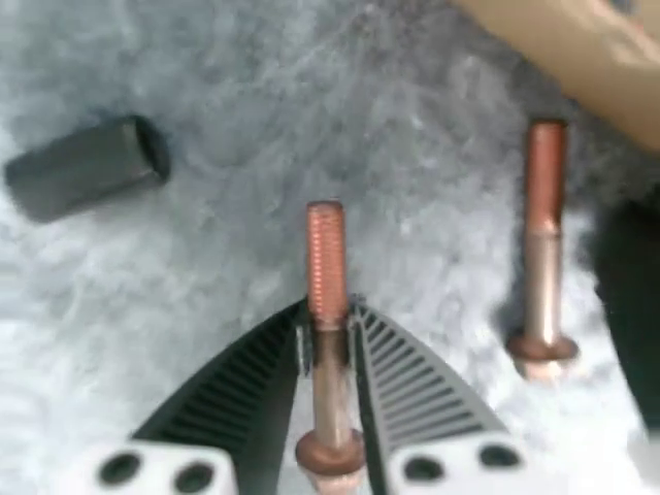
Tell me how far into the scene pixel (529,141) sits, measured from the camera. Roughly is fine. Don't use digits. Five inches.
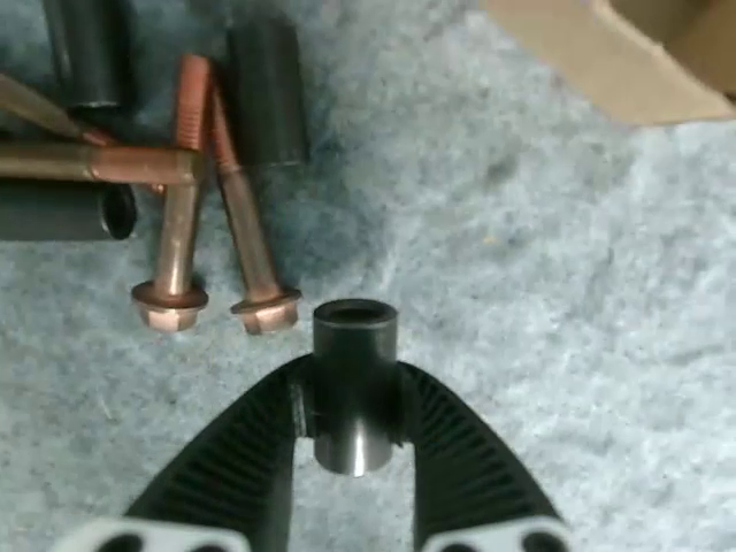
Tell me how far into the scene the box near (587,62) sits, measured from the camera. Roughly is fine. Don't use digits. Five inches.
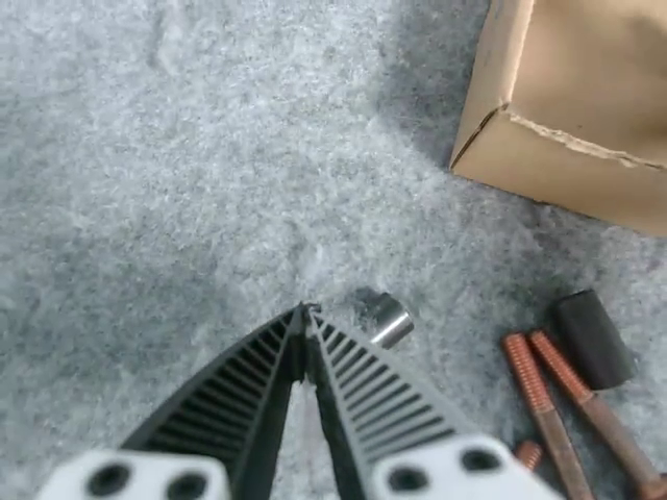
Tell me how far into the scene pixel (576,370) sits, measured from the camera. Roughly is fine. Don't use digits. Seven inches.
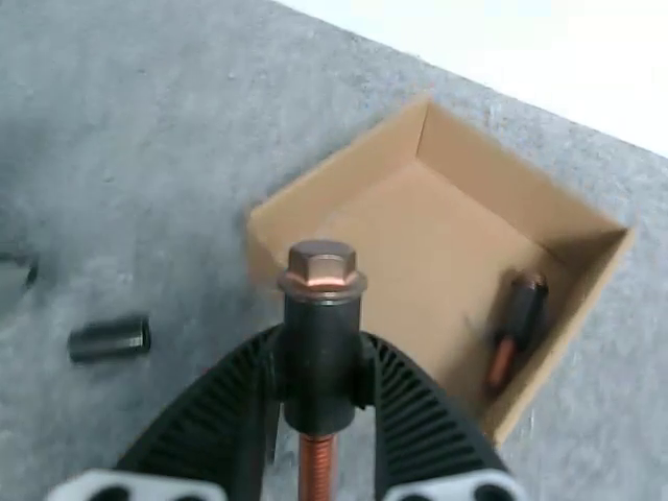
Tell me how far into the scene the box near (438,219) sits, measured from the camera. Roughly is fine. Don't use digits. Thirteen inches.
